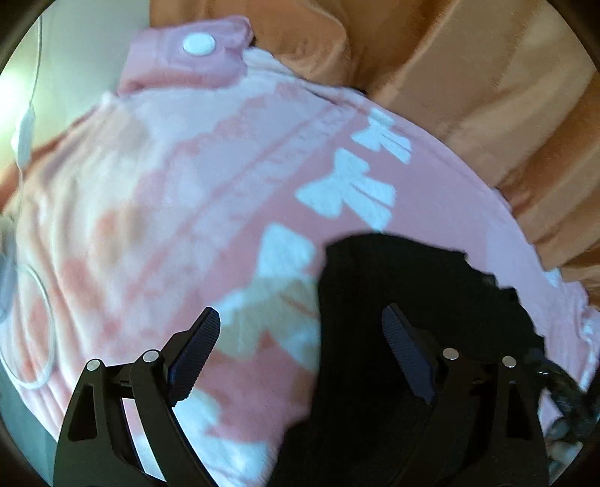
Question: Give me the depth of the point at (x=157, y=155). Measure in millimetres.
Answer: 200mm

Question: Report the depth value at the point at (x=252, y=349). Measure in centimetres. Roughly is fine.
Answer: 14cm

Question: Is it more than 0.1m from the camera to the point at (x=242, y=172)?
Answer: yes

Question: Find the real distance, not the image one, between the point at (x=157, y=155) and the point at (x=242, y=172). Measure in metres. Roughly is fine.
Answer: 0.10m

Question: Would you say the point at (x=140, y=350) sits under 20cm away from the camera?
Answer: yes

